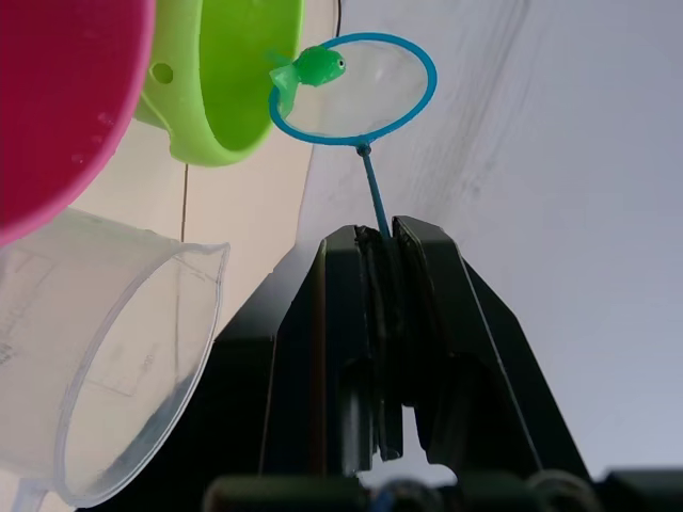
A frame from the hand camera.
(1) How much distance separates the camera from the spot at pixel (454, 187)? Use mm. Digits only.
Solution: 665
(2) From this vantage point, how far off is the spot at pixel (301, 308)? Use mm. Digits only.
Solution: 67
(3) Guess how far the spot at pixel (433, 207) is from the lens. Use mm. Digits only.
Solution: 685
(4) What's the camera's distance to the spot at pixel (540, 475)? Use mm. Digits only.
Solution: 56
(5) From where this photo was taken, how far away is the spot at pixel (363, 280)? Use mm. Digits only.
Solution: 69
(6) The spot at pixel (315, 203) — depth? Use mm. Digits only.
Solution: 676
